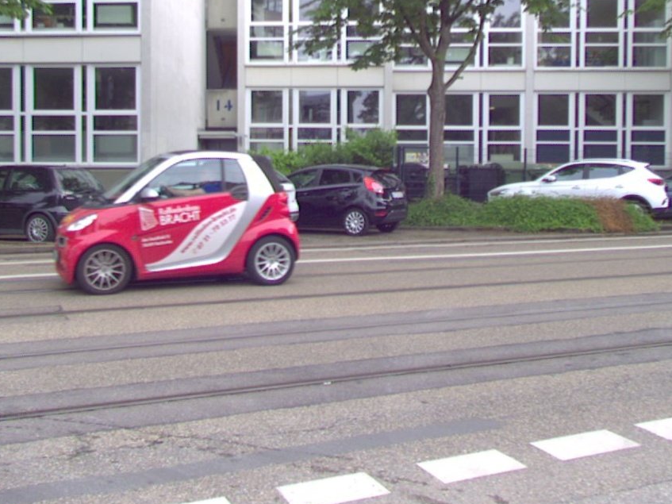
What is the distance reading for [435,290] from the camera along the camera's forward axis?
8.87 m

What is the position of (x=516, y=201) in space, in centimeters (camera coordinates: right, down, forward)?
(407, -114, 1806)

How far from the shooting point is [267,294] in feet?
28.4

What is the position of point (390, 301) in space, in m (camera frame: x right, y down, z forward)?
(0.56, 0.48, 8.23)

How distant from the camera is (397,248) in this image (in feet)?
46.1

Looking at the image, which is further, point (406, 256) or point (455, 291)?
point (406, 256)

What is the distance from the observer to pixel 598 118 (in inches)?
1283

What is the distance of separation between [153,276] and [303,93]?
2118cm

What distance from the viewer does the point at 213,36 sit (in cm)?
3087

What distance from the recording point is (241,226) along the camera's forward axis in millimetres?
8818

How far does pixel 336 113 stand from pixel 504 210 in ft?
41.2

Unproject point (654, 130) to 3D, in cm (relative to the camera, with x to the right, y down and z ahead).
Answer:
(1218, -453, 3037)

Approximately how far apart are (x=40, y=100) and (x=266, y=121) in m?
9.38

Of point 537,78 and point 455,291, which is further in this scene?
point 537,78

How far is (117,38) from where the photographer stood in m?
22.0

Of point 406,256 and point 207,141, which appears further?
point 207,141

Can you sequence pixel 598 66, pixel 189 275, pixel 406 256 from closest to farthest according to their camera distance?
pixel 189 275
pixel 406 256
pixel 598 66

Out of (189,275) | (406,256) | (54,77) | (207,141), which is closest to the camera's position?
(189,275)

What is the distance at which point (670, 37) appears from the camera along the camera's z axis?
1070 inches

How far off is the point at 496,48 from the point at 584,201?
14.5 metres

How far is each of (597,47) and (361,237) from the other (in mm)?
23987

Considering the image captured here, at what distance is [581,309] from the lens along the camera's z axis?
25.9 feet

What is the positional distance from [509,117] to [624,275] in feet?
79.8
